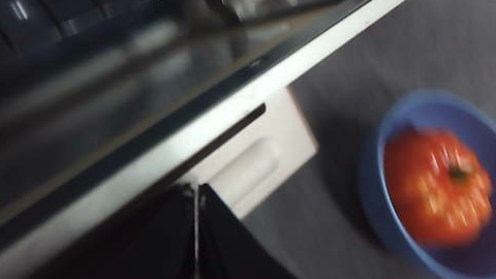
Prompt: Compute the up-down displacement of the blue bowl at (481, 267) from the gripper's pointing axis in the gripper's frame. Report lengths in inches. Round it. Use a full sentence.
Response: According to the wrist camera, the blue bowl sits relative to the claw's center line at 6 inches down.

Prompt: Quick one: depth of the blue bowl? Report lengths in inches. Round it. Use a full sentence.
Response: The blue bowl sits 13 inches from the camera.

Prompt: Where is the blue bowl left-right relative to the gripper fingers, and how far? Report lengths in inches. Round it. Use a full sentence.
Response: The side-to-side move that centers the gripper on the blue bowl is 8 inches to the right.

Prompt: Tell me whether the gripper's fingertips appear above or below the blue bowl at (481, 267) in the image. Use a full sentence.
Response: In the image, the gripper's fingertips are above the blue bowl at (481, 267).

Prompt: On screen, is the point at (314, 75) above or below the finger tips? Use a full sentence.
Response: In the frame, the point at (314, 75) is above the finger tips.

